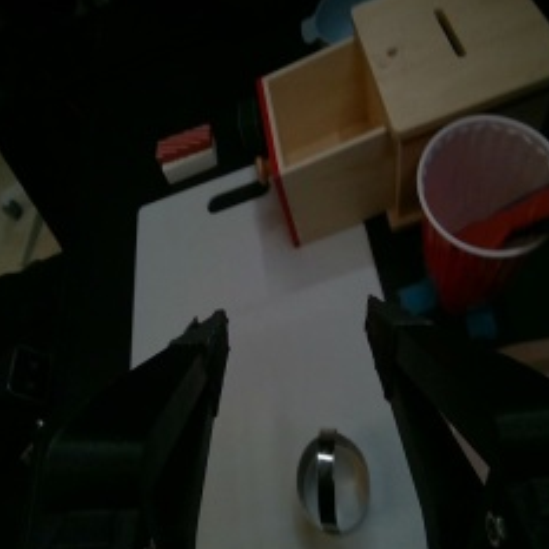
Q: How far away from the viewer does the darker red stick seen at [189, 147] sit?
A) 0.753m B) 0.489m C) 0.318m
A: B
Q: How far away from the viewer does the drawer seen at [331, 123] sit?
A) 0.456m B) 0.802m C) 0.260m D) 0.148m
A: A
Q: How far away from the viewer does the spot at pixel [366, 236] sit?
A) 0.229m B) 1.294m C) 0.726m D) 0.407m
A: D
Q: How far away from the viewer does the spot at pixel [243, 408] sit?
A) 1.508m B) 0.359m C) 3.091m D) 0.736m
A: B
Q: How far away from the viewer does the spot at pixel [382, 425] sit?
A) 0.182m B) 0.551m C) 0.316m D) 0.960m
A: C
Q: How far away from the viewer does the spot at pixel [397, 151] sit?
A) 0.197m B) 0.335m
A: B
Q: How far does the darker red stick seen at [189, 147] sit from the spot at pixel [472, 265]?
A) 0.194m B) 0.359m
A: B
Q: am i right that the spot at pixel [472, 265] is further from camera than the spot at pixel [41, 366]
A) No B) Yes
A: A
